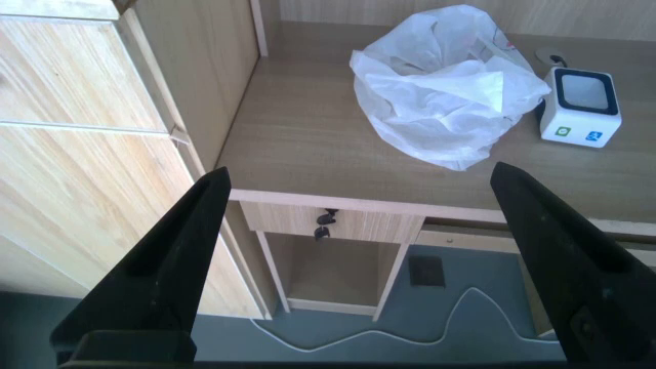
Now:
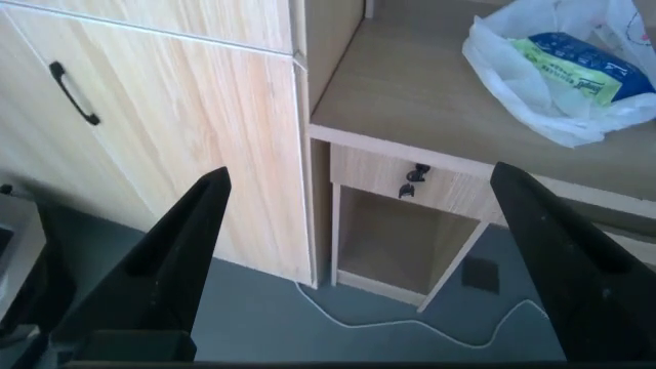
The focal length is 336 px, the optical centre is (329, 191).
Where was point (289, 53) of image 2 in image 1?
[165, 132]
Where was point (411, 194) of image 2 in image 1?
[327, 234]
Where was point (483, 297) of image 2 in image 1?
[432, 294]
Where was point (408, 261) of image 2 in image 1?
[355, 276]
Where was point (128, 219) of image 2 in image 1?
[53, 290]
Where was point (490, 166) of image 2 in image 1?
[391, 203]
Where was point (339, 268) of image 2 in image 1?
[289, 296]
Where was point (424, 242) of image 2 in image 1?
[368, 253]
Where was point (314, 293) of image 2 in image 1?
[269, 324]
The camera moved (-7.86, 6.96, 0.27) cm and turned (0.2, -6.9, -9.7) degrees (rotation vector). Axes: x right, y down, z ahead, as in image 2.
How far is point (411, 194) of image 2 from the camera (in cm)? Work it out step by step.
Match in image 1: (327, 234)
Lens distortion: small
Without the rotation = (327, 234) rotated by (-0.2, 6.9, 9.7) degrees = (360, 238)
Parallax in x = 360 − 411 = -51 px
Pixels from centre = 360 − 329 = 31 px
Depth = (focal length × move right − pixels from centre × move ahead) ÷ parallax = (336 × (-7.86) − 31 × 0.27) ÷ (-51) = (-2640.96 − 8.37) ÷ (-51) = -2649.33 ÷ (-51) = 51.9 cm
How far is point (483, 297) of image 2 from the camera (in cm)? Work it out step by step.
Match in image 1: (432, 294)
Lens distortion: small
Without the rotation = (432, 294) rotated by (-0.2, 6.9, 9.7) degrees = (458, 320)
Parallax in x = 458 − 483 = -25 px
Pixels from centre = 458 − 329 = 129 px
Depth = (focal length × move right − pixels from centre × move ahead) ÷ parallax = (336 × (-7.86) − 129 × 0.27) ÷ (-25) = (-2640.96 − 34.83) ÷ (-25) = -2675.79 ÷ (-25) = 107.0 cm
